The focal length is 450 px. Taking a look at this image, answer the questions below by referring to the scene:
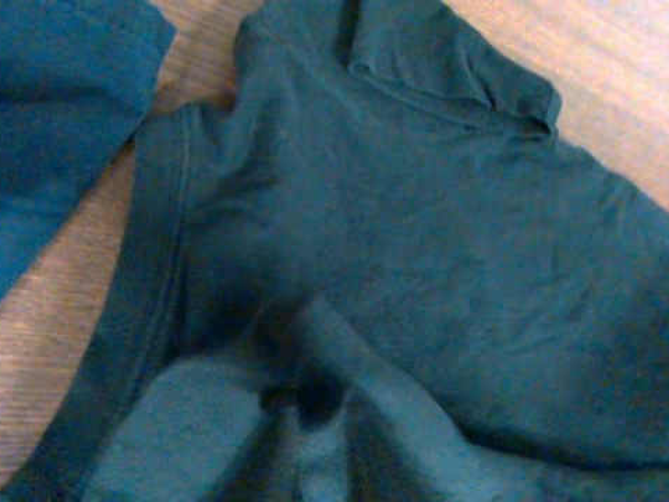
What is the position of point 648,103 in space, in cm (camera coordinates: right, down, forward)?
(24.1, -11.3, 34.8)

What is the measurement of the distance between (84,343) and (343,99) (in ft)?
0.518

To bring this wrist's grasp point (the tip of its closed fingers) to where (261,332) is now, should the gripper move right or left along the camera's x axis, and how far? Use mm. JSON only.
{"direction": "left", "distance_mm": 28}

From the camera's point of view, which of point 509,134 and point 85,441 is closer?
point 85,441

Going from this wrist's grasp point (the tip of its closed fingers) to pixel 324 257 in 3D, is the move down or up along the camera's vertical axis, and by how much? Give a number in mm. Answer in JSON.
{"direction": "up", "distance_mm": 31}

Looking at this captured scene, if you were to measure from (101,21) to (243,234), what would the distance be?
0.093 m

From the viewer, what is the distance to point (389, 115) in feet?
0.776

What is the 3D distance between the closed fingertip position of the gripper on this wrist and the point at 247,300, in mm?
104

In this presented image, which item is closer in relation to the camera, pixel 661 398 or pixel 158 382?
pixel 158 382

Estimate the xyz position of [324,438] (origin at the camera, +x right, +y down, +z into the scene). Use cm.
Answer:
(-0.4, 7.0, 16.9)

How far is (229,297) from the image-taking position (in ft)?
0.620

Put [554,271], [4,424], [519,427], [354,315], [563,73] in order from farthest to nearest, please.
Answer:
[563,73] > [554,271] > [519,427] > [354,315] > [4,424]

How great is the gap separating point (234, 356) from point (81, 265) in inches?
2.66

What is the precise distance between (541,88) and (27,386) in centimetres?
29.3

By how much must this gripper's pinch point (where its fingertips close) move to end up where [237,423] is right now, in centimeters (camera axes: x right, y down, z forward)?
(-3.3, 3.0, 7.3)

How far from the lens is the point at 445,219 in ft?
0.810

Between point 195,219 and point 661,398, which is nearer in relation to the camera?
point 195,219

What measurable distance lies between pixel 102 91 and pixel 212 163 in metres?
0.049

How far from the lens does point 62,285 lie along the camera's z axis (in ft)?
0.534

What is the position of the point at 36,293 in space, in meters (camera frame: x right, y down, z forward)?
(-0.107, 0.015, 0.159)

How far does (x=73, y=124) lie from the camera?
151 millimetres

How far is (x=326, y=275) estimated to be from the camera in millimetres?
210

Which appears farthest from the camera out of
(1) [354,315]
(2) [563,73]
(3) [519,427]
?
(2) [563,73]

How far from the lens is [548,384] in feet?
0.893

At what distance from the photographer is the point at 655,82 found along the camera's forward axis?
1.167 ft

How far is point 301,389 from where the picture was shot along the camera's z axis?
17.8cm

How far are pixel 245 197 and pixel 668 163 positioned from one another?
341mm
